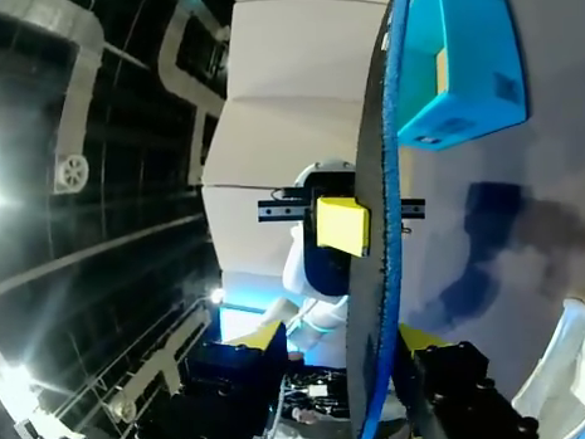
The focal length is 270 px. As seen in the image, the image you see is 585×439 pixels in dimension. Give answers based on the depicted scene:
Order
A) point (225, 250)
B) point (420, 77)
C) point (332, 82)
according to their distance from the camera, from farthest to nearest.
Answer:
point (225, 250), point (332, 82), point (420, 77)

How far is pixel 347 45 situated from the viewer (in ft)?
5.10

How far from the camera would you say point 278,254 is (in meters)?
1.97

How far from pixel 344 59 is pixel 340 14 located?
36.3 cm

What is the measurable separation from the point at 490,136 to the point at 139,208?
4.74m

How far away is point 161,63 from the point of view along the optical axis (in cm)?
364.4

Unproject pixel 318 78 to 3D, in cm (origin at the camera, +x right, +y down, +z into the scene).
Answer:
(15.5, -101.4, 171.3)

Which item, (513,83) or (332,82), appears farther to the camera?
(332,82)

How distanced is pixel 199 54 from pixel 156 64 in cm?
112.5

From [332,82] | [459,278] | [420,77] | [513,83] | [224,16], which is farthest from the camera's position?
[224,16]

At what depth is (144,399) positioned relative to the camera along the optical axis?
3744mm

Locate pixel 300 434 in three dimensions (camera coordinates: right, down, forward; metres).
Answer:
(-0.039, 2.448, 2.305)

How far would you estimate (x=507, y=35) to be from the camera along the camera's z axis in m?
0.23

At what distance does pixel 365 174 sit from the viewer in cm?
11.1

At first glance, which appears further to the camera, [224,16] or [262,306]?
[224,16]

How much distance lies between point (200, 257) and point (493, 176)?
19.132 feet

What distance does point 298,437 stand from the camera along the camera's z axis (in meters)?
2.30

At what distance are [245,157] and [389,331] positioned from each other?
1.74m

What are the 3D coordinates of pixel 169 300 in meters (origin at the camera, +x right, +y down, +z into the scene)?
(-2.537, 1.564, 4.766)

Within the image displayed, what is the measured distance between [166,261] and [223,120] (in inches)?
148.40

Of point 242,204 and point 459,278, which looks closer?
point 459,278

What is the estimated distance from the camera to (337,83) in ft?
5.61

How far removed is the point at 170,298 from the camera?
15.742 feet
